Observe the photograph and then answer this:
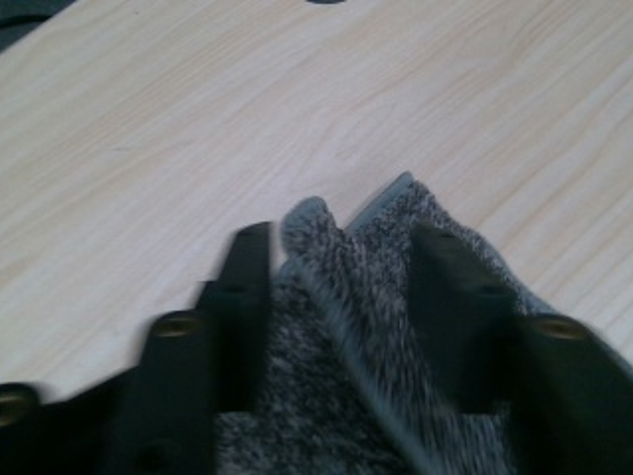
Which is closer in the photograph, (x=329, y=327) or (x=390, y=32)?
(x=329, y=327)

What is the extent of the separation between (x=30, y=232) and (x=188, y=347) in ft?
0.56

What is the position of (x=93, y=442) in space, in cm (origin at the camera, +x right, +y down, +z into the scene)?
(-3.2, 3.0, 6.1)

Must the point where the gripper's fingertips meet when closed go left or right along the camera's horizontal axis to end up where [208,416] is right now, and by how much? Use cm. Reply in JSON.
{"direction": "left", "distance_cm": 2.0}

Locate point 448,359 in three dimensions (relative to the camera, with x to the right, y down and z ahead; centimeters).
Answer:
(2.6, 2.4, 8.4)

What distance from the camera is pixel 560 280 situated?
0.17 m

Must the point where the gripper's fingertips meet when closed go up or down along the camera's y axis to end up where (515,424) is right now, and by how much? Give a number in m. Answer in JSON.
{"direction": "down", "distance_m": 0.023}

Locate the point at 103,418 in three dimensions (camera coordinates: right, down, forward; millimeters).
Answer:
(-32, 28, 64)

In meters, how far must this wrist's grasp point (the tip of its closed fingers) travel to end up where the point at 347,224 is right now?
0.07

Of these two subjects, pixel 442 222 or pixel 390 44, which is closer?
pixel 442 222

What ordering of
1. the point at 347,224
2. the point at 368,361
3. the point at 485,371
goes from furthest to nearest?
1. the point at 347,224
2. the point at 368,361
3. the point at 485,371

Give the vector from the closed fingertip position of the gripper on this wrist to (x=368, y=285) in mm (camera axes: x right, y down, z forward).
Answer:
(14, 12, 57)

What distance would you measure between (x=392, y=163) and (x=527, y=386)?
137 millimetres

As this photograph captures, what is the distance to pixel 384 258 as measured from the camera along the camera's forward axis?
0.17 meters

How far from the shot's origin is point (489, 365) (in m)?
0.08

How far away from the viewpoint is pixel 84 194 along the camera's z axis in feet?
0.65

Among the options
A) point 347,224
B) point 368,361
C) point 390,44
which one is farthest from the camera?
point 390,44

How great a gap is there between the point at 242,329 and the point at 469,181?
5.60 inches

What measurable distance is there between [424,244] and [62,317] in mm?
160

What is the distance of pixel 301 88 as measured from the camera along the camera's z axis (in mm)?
206

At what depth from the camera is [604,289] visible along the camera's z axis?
16.8 cm

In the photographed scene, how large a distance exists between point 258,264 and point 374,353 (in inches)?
3.60

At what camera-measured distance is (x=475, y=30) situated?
0.21 meters

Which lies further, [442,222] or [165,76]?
[165,76]

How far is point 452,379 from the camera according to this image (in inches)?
3.25

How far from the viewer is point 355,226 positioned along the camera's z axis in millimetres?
182

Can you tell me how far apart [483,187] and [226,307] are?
0.14 m
